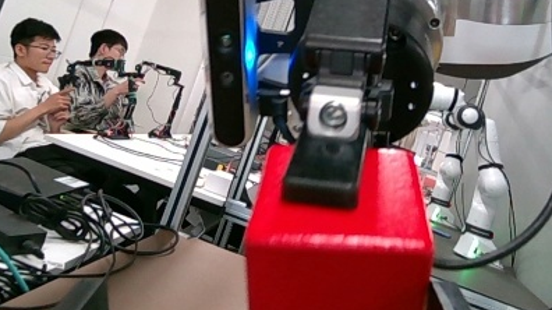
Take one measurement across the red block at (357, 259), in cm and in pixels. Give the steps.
Actual span ≈ 5.1 cm
Edge pixels: (246, 256), (432, 262)
Span in the image = sqrt((432 - 246)^2 + (262 - 256)^2) = 186 px
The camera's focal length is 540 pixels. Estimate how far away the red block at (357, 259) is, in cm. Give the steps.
Depth = focal length * actual span / span in the image = 540 * 5.1 / 186 = 14.8 cm
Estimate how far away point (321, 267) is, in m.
0.150
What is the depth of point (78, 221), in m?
1.034
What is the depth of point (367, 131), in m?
0.189
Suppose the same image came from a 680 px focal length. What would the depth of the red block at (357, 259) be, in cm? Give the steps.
Depth = focal length * actual span / span in the image = 680 * 5.1 / 186 = 18.6 cm
